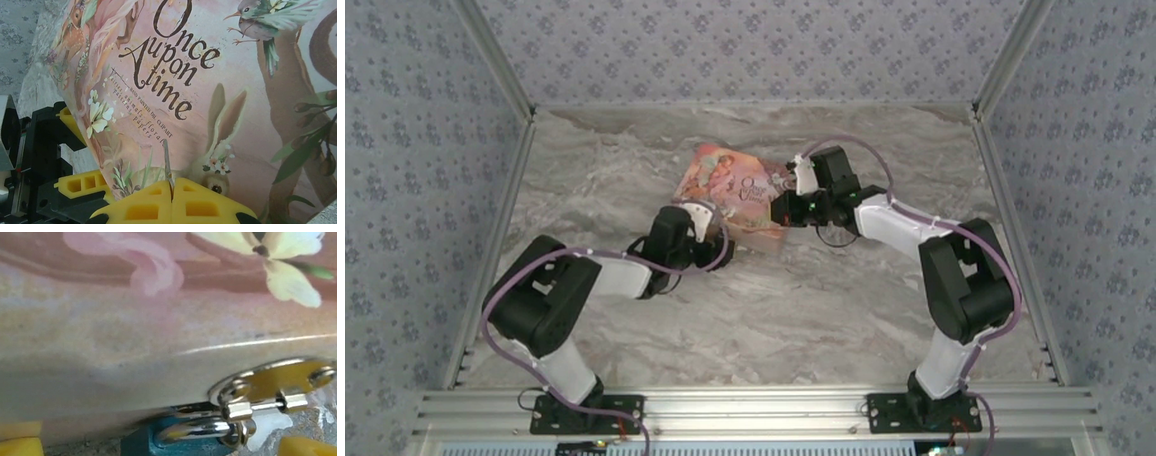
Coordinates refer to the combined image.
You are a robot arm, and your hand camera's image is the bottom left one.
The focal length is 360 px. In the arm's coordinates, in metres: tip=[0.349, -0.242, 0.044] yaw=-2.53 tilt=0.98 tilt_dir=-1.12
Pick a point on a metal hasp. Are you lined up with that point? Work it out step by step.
Metal hasp: at (279, 381)
Where the gripper would land, going straight down: (155, 454)
Gap right in the image: about 0.013 m
Gap up in the image: about 0.007 m
Image right, in the arm's axes = (cos(yaw), sin(yaw)) = (cos(-2.53), sin(-2.53)) = (-0.819, -0.574)
Image up, in the arm's axes = (-sin(yaw), cos(yaw)) = (0.574, -0.819)
Move = gap right * image right + gap up * image up = 0.013 * (-0.819, -0.574) + 0.007 * (0.574, -0.819) = (-0.007, -0.013) m
Target = tip + move = (0.349, -0.242) + (-0.007, -0.013) = (0.342, -0.255) m
Length of the move = sqrt((-0.007)^2 + (-0.013)^2) = 0.015 m
Lined up (within 0.02 m)? 0.015 < 0.02, so yes
